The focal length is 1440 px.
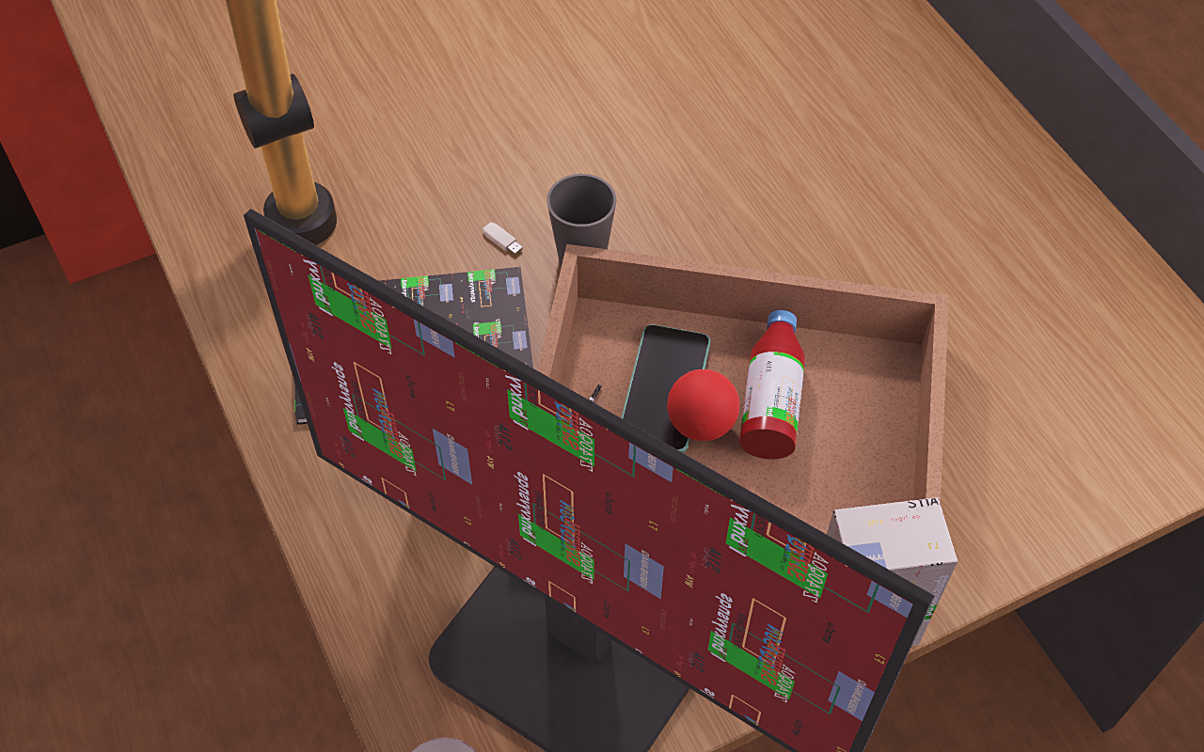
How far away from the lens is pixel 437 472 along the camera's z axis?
1.181m

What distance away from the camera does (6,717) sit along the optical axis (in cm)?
214.7

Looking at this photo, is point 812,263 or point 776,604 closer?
point 776,604

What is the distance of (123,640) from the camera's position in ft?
7.273

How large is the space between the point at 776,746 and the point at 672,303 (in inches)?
34.41

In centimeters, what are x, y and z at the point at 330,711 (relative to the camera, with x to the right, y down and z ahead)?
(-40.7, 50.2, 215.6)

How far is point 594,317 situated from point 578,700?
43.7 centimetres

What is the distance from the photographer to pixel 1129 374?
1.519 meters

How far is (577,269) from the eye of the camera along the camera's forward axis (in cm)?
152.5

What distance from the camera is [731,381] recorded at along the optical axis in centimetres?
150.8

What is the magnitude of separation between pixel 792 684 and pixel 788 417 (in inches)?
15.72

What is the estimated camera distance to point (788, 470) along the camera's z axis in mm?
1448

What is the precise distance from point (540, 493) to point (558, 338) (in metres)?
0.380

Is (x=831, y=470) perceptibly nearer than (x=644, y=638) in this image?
No

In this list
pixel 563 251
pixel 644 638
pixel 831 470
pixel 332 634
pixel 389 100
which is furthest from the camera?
pixel 389 100

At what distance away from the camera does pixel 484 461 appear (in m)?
1.108

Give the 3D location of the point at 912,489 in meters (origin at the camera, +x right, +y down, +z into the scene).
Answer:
(0.310, 0.113, 1.436)
